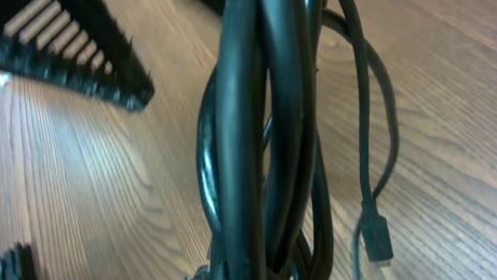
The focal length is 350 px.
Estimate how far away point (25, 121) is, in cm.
62.6
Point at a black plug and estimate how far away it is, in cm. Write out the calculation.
Position in the image: (375, 224)
Edge pixels: (369, 201), (381, 261)
Size in the image = sqrt((381 - 369)^2 + (261 - 201)^2) = 61 px
True size ≈ 5.4 cm
Distance from the camera = focal length * true size / size in the image = 350 * 5.4 / 61 = 31.0 cm
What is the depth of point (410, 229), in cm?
30.4
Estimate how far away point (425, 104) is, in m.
0.342
